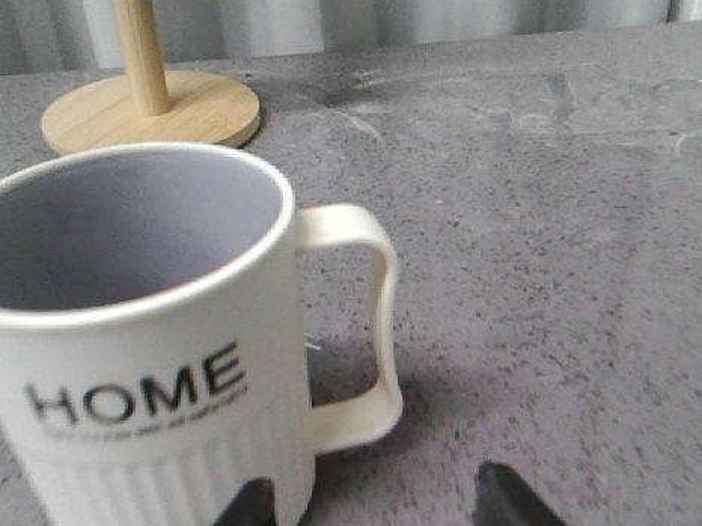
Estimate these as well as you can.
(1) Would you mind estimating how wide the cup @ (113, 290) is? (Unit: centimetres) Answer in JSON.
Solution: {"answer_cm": 10.0}
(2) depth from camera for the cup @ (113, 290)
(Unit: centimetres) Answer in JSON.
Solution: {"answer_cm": 21.5}
